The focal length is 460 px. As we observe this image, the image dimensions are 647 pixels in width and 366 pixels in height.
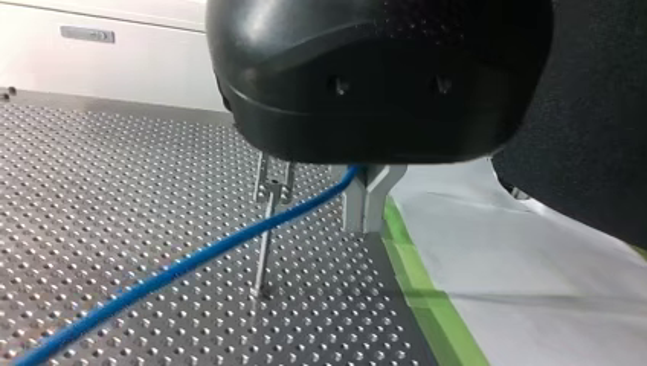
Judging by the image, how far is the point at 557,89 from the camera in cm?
77.9

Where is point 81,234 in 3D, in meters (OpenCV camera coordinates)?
(-0.250, 0.037, 0.471)

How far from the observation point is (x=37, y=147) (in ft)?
1.960

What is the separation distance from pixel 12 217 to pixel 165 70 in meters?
0.818

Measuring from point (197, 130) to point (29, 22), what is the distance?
67.5 centimetres

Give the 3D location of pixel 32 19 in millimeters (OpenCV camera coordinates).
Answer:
(-693, -418, 1084)

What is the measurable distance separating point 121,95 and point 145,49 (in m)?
0.137

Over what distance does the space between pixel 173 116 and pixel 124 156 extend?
6.27 inches

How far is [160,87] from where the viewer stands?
1224 millimetres

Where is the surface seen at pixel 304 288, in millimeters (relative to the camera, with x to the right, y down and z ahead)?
(-25, 92, 466)

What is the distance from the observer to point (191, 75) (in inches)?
48.26

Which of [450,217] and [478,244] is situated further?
[450,217]

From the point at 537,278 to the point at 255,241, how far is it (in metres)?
0.350

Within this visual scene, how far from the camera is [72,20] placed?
3.632ft

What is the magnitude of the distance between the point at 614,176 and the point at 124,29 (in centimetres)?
110.0

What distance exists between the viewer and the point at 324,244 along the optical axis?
0.541 meters

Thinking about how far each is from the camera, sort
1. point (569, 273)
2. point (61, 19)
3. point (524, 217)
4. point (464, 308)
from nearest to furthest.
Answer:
point (464, 308), point (569, 273), point (524, 217), point (61, 19)

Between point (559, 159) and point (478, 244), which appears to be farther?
point (559, 159)

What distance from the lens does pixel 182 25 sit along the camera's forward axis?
1164 millimetres

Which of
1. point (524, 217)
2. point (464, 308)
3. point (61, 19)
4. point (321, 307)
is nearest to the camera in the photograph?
point (321, 307)

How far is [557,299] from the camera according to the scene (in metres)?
0.544

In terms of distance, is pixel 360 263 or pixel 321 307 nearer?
pixel 321 307

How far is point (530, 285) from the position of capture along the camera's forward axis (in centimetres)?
55.8
